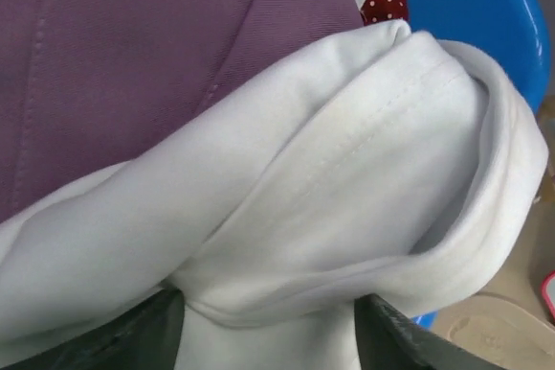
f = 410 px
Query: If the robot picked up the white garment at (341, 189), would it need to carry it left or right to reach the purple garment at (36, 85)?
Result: left
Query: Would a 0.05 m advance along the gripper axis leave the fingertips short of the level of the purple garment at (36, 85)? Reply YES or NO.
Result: NO
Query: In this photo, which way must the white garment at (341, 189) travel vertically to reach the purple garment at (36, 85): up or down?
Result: up
